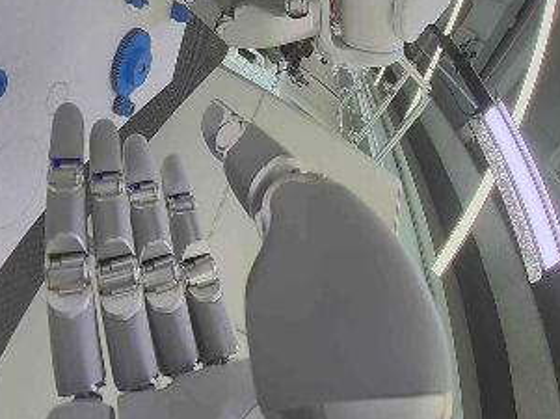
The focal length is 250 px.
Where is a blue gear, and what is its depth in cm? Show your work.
Position in the image: (133, 64)
Edges: (115, 111), (143, 30)
Apparent size = √((143 − 115)² + (111 − 30)²) = 86 px
True size ≈ 7.8 cm
Distance from the camera = focal length × true size / apparent size = 250 × 7.8 / 86 = 22.7 cm
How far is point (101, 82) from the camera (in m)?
0.21
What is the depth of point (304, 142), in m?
1.25
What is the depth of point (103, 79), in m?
0.21
